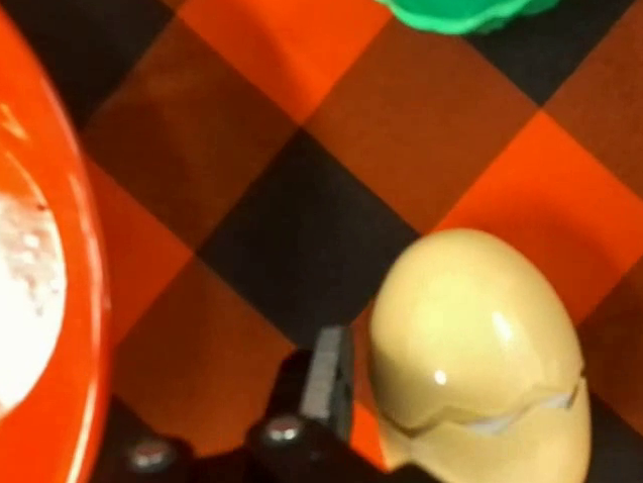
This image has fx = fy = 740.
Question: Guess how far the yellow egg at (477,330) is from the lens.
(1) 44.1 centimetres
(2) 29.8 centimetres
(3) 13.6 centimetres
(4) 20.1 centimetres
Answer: (3)

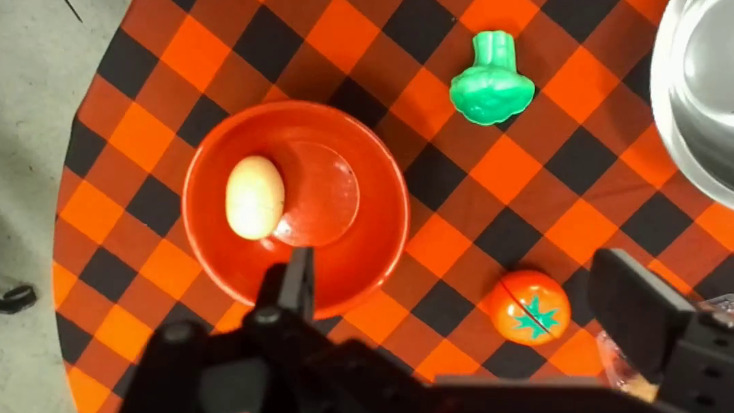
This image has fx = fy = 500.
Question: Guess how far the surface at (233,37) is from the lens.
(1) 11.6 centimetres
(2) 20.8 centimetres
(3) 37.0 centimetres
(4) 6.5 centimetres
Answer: (3)

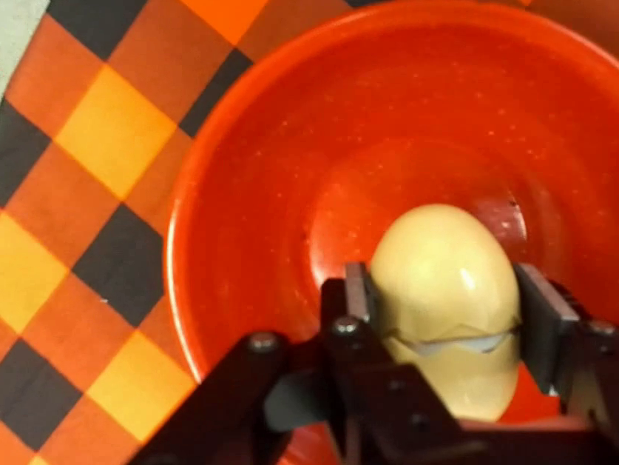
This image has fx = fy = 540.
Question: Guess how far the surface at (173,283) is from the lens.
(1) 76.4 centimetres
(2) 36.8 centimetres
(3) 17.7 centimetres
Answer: (3)

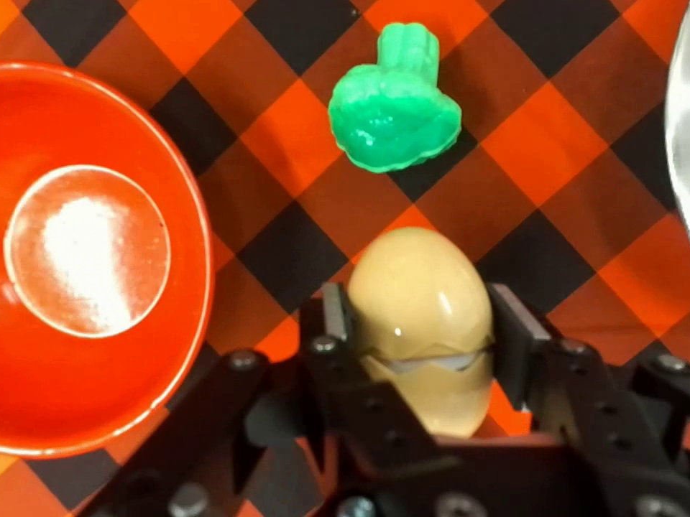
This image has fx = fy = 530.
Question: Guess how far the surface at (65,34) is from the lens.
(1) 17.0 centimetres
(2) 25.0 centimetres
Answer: (2)

